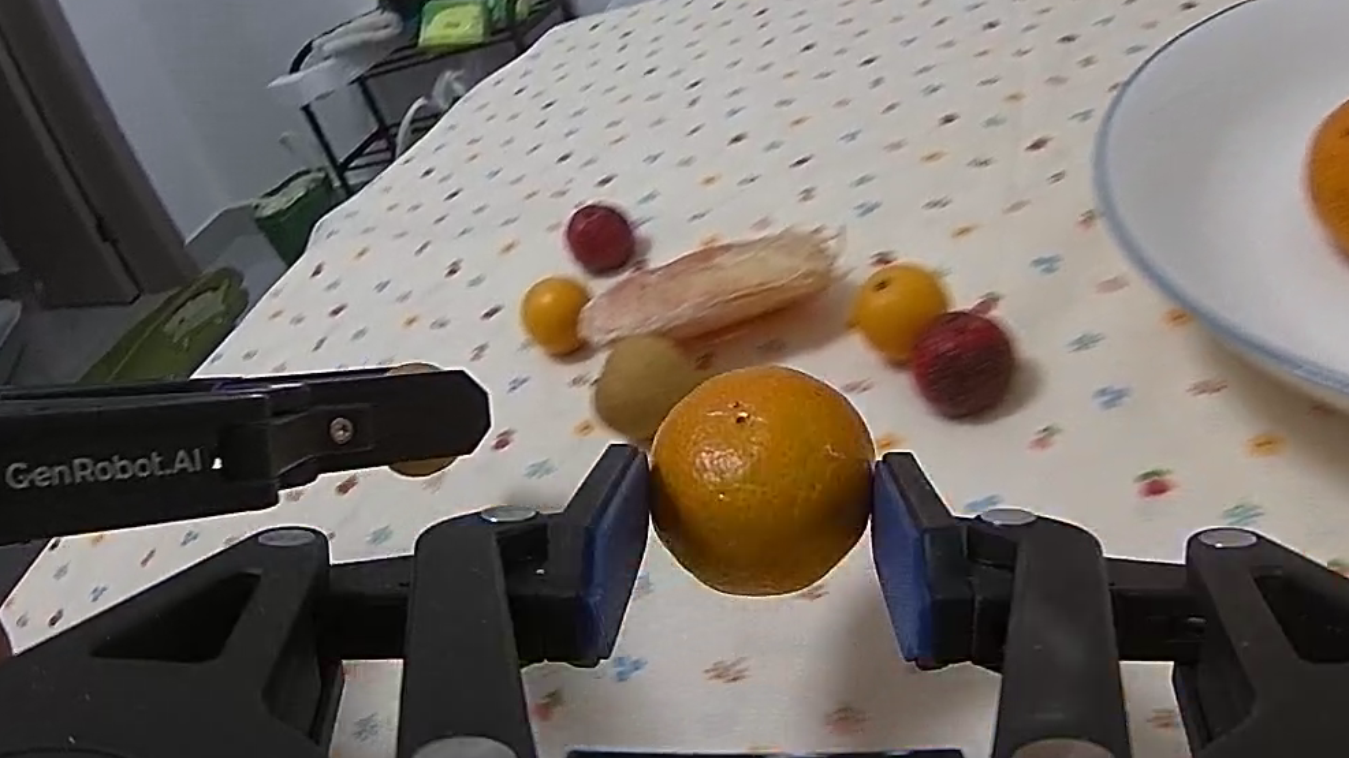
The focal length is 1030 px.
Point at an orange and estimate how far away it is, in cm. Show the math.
Pixel: (763, 460)
Opposite edges: (761, 368), (761, 594)
Size in the image = 594 - 368 = 226 px
Real size ~ 3.2 cm
Distance = focal length * real size / size in the image = 1030 * 3.2 / 226 = 14.6 cm
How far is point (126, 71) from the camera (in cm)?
240.6
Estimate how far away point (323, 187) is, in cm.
217.7
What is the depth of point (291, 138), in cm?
219.5
